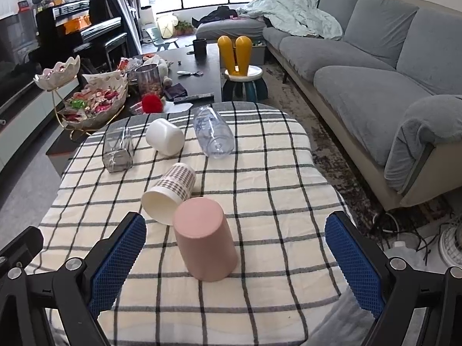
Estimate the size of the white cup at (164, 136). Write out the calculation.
Real size ≈ 8.7 cm
Edges: (148, 126), (182, 148)
Apparent size = √((182 - 148)² + (148 - 126)²) = 40 px
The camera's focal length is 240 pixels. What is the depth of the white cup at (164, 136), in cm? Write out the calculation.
Distance from the camera = focal length · real size / apparent size = 240 · 8.7 / 40 = 52.2 cm
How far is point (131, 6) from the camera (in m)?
3.615
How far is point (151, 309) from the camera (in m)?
0.253
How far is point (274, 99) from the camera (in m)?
1.753
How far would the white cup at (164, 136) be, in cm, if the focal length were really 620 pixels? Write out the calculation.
Distance from the camera = focal length · real size / apparent size = 620 · 8.7 / 40 = 134.8 cm
